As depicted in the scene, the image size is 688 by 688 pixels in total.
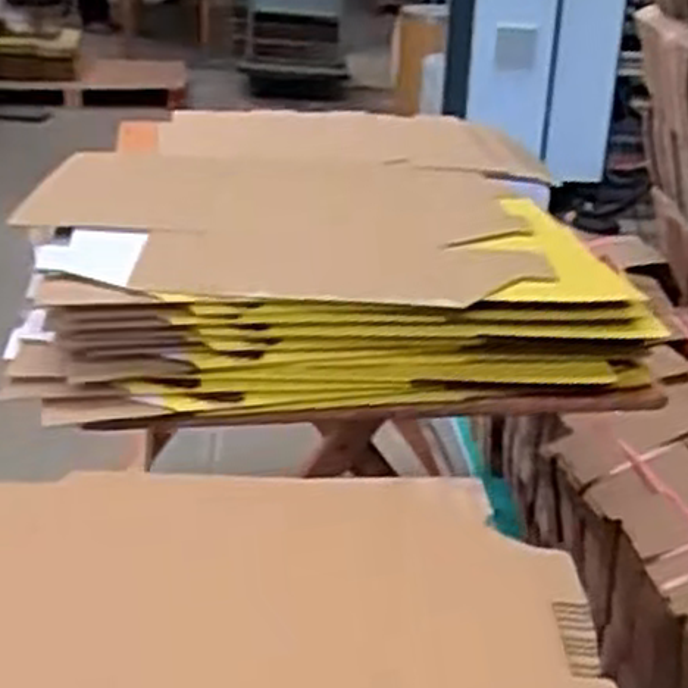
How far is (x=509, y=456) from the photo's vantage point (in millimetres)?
2189

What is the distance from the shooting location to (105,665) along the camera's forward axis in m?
0.63

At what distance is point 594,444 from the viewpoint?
1645 mm

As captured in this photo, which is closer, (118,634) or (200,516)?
(118,634)

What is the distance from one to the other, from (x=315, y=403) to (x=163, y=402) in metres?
0.14

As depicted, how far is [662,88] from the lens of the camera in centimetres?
221.1

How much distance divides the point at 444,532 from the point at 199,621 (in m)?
0.20

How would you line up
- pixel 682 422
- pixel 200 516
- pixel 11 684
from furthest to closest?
pixel 682 422 → pixel 200 516 → pixel 11 684

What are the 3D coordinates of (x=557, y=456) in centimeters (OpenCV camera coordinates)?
(32.9, 17.3, 164.7)

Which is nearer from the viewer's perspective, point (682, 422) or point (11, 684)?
point (11, 684)

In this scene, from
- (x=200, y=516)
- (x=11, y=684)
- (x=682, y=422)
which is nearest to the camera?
(x=11, y=684)

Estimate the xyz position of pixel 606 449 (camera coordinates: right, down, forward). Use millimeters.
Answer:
(399, 160, 1623)

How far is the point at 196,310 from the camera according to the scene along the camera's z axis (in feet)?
3.40

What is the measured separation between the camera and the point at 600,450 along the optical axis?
1628 millimetres

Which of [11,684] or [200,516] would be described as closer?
[11,684]

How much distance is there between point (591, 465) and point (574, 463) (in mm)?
31

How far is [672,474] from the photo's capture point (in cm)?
154.7

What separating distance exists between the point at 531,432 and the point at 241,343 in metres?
1.16

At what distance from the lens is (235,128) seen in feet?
7.20

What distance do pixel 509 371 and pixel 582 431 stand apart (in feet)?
2.09

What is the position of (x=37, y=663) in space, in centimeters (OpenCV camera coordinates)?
(-16.7, 17.6, 62.7)

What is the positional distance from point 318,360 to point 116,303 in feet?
0.64

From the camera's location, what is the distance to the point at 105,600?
0.68m
